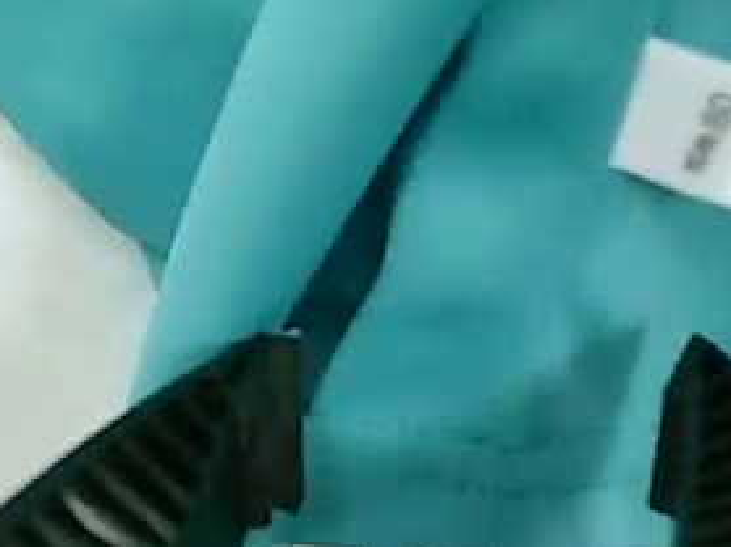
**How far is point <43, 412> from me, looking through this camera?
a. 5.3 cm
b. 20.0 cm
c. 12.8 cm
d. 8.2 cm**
b

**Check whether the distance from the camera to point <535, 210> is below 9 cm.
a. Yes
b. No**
b

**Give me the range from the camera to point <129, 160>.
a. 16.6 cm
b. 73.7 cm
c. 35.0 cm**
a

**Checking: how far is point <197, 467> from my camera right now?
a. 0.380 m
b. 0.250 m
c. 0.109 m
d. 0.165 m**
c

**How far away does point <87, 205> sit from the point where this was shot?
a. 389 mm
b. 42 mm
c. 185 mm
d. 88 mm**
c

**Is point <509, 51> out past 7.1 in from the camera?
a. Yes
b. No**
b

